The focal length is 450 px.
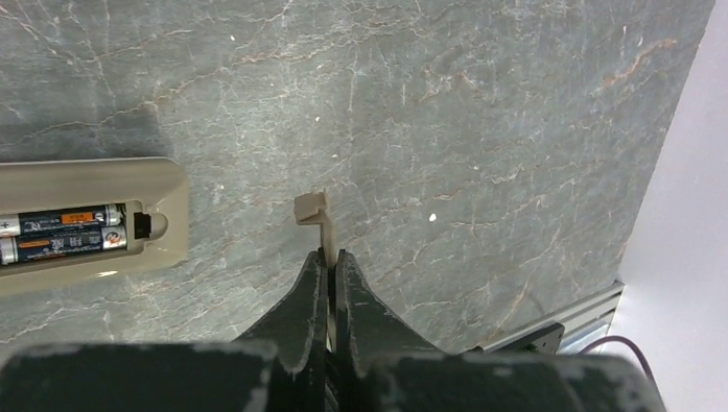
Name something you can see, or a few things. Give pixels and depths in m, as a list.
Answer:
- metal rail (568, 316): 0.608 m
- thin beige cover (314, 211): 0.130 m
- remote control (36, 201): 0.153 m

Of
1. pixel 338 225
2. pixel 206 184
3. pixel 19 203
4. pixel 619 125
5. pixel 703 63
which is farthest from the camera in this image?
pixel 703 63

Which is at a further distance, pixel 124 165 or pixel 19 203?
pixel 124 165

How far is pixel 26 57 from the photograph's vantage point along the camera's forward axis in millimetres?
154

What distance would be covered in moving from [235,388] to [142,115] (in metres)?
0.18

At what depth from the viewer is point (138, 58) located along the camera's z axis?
0.18 m

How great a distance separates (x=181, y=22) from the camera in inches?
7.25

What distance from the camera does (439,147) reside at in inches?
12.65

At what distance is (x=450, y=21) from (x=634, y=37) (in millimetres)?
288

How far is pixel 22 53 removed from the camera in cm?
15.3

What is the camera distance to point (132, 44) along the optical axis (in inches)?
6.88

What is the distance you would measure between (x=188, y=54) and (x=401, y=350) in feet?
0.55

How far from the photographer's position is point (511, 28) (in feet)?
1.09

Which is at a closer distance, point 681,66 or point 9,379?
point 9,379

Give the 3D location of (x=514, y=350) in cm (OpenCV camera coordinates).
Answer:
(16.5, 16.1, 50.5)

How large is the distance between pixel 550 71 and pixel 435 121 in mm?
143

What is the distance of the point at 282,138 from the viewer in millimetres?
235

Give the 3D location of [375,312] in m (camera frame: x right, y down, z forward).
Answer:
(0.002, 0.023, 0.096)
